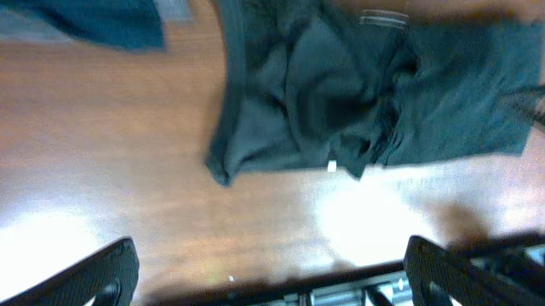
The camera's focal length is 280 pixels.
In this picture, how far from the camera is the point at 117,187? about 0.325 meters
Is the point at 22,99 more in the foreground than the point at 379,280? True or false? true
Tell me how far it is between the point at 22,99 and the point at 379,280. about 0.511 meters
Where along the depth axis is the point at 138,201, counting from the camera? about 0.334 meters
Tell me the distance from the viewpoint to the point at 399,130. about 0.350 meters
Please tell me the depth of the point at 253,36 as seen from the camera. about 0.308 meters
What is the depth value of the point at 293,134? about 0.321 meters
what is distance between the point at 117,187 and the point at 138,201 about 0.029 meters
